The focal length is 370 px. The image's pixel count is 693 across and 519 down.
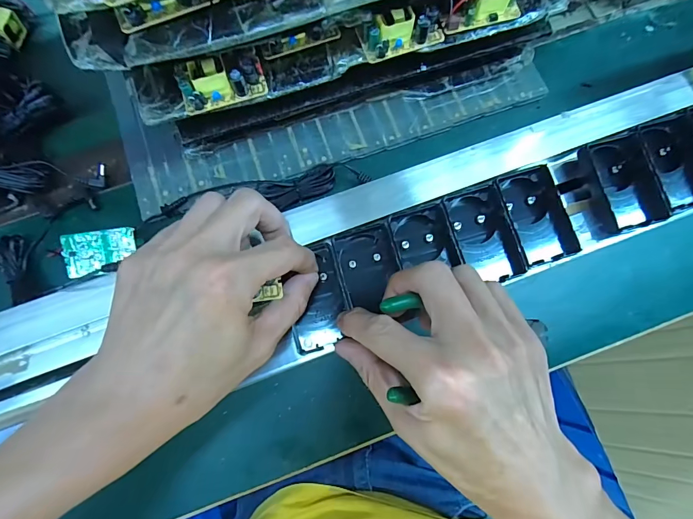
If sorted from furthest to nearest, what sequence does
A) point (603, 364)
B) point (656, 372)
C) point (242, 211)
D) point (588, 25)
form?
1. point (603, 364)
2. point (656, 372)
3. point (588, 25)
4. point (242, 211)

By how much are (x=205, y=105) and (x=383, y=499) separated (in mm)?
419

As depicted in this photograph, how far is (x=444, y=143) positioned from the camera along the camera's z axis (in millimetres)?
358

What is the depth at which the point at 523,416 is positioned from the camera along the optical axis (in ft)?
0.608

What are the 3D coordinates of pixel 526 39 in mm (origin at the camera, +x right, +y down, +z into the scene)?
(162, -199, 332)

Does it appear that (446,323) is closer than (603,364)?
Yes

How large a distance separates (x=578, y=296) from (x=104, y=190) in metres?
0.450

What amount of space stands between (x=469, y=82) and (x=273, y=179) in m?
0.208

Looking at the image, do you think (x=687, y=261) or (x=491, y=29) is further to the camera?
(x=687, y=261)

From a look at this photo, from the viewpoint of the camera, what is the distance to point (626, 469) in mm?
486

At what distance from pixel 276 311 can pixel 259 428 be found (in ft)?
0.479

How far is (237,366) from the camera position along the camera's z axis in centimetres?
19.8

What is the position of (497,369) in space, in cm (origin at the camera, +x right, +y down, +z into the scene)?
(7.4, 5.4, 18.1)

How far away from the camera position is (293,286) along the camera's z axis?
24.3cm

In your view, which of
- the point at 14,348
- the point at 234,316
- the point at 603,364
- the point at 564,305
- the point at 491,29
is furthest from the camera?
the point at 603,364

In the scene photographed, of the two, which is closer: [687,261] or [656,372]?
[687,261]

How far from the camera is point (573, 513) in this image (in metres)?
0.190

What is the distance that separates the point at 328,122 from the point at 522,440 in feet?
0.970

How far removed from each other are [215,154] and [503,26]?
0.888 feet

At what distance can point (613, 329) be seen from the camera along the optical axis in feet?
1.091

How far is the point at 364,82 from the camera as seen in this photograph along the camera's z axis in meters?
0.318

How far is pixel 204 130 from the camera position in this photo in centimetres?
31.2

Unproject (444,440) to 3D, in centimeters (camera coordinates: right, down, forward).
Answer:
(4.9, 9.2, 18.6)
